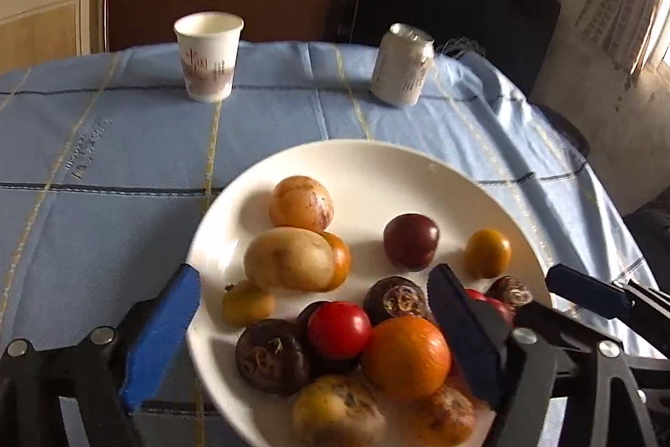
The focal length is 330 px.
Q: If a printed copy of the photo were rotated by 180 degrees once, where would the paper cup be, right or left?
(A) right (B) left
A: (A) right
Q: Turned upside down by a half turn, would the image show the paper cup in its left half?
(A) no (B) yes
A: (A) no
